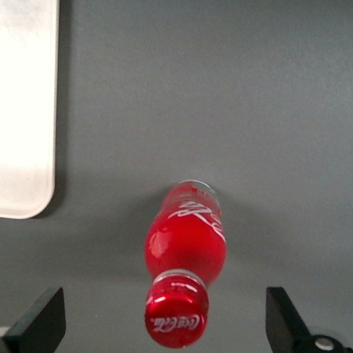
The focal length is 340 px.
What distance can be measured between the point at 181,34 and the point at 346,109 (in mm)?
161

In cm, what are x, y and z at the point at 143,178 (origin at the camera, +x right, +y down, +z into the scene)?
(-3.1, 0.2, 32.2)

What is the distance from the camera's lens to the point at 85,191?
328 mm

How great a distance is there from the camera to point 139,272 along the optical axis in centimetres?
33.8

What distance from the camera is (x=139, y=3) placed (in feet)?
0.973

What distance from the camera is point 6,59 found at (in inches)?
12.23

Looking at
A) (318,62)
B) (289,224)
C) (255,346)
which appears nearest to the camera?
(318,62)

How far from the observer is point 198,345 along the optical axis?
348mm

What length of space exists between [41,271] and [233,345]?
20.8 cm

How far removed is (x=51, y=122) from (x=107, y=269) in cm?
15.1

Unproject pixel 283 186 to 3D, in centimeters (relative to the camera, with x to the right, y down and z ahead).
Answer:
(10.0, 0.9, 31.6)

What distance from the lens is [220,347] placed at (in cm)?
34.7

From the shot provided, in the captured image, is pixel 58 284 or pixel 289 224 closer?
pixel 289 224

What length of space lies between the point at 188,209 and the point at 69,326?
0.223 meters

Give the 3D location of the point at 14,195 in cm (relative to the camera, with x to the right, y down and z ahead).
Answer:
(-15.6, 1.9, 33.1)

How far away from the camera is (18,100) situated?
12.43 inches

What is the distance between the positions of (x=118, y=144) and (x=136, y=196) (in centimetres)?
5.2

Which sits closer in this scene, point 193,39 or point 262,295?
point 193,39

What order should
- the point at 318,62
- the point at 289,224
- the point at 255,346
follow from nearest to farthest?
the point at 318,62 < the point at 289,224 < the point at 255,346

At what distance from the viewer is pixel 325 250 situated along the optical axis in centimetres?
32.4

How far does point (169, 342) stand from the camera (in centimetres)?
14.4

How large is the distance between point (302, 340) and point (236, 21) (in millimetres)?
268

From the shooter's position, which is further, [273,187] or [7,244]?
[7,244]
